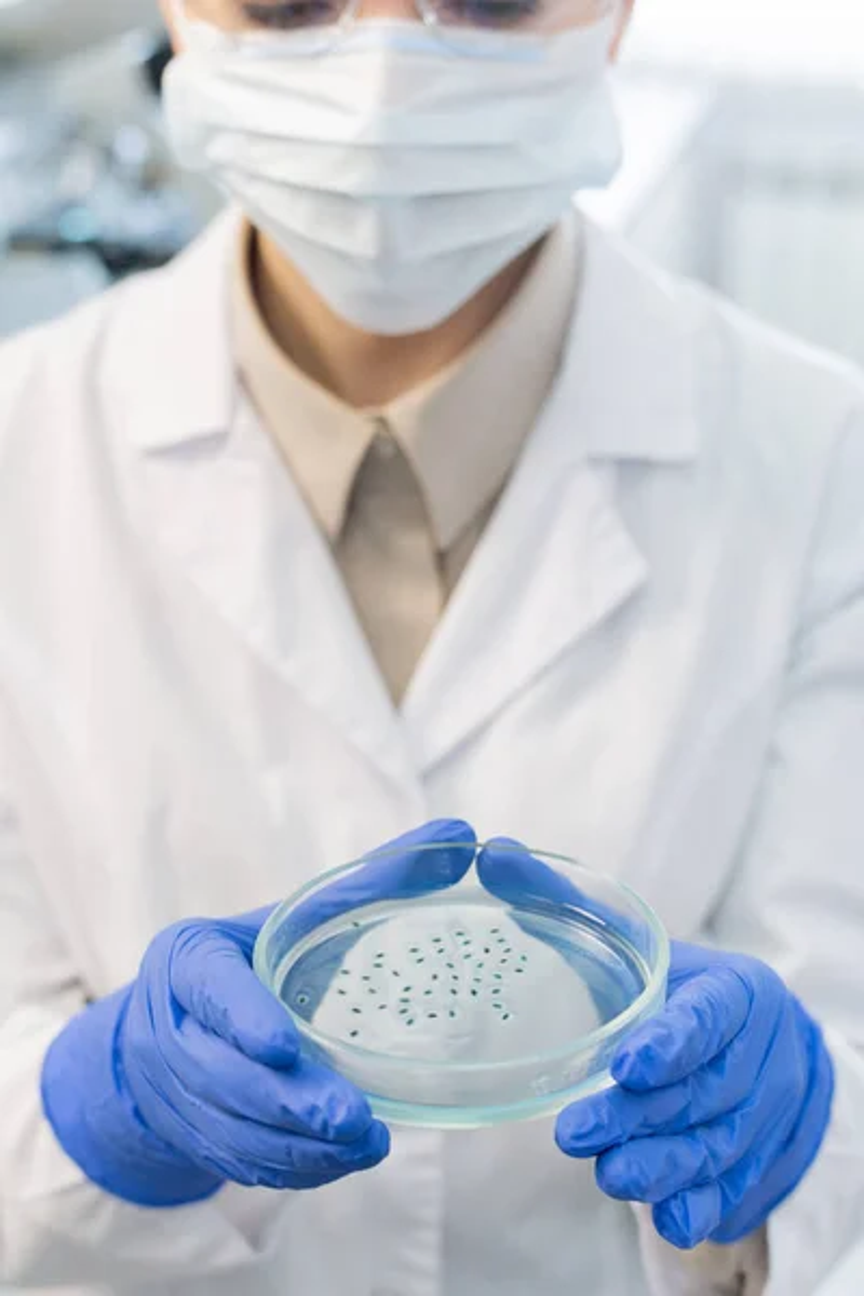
Give the depth of the lab coat lapel @ column 243, row 506 relative to the camera. [m] Use a full sentence.
Answer:
The range from the camera to the lab coat lapel @ column 243, row 506 is 0.814 m.
Please report the distance between the lens and the blue nitrile glove @ column 223, row 1059. [m] Use a full sentence.
Answer:
Looking through the camera, the blue nitrile glove @ column 223, row 1059 is about 0.653 m away.
Next, the distance between the lab coat lapel @ column 243, row 506 and the clear glass petri dish @ column 467, row 979. [m] Use a full sentence.
Answer:
Measured in 3D, the distance from the lab coat lapel @ column 243, row 506 to the clear glass petri dish @ column 467, row 979 is 0.212 m.
The clear glass petri dish @ column 467, row 979 length? [m] Use a full sentence.
Answer:
Measured end to end, the clear glass petri dish @ column 467, row 979 is approximately 0.114 m.
